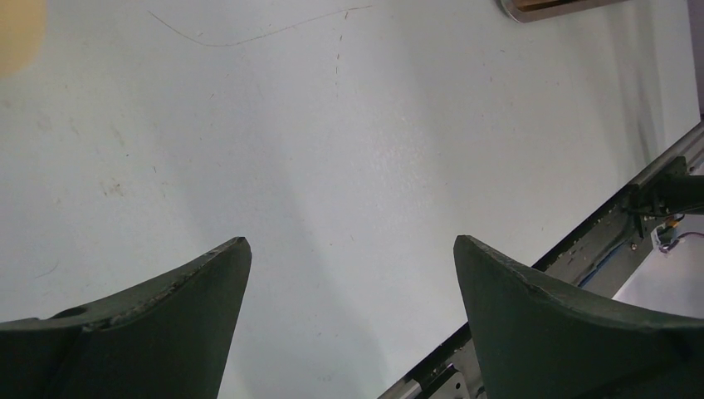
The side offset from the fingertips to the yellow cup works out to seven inches to the left.
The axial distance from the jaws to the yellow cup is four inches.
